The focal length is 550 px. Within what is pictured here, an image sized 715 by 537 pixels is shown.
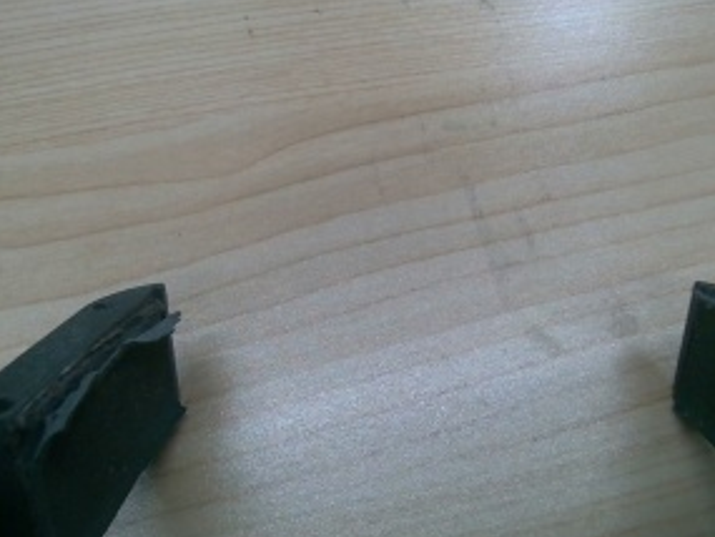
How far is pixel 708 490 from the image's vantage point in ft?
0.314

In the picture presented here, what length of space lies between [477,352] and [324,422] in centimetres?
3.3

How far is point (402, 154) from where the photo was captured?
12.8 cm

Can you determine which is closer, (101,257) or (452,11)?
(101,257)

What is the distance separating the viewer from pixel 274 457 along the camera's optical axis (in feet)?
0.330

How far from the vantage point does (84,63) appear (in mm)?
143

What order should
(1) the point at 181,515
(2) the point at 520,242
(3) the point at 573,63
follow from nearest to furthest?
1. (1) the point at 181,515
2. (2) the point at 520,242
3. (3) the point at 573,63

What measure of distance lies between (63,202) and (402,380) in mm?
86

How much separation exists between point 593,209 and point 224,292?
83 mm

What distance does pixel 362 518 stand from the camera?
0.096m

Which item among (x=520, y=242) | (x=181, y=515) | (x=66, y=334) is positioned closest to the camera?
(x=66, y=334)

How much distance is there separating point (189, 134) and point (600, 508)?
0.389 ft

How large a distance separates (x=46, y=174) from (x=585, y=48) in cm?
13.7

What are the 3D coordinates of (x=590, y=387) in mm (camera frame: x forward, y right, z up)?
(104, 45, -23)

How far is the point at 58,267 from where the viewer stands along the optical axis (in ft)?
0.386

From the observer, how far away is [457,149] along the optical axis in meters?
0.128

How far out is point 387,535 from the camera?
0.094m

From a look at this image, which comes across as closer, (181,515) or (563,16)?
(181,515)

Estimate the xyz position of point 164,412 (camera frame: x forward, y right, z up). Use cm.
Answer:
(9.2, -3.3, -2.4)

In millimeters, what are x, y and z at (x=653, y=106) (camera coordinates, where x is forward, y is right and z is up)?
(132, 73, 40)

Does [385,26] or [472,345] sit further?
[385,26]

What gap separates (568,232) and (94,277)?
10.3 cm

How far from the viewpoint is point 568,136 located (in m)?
0.129
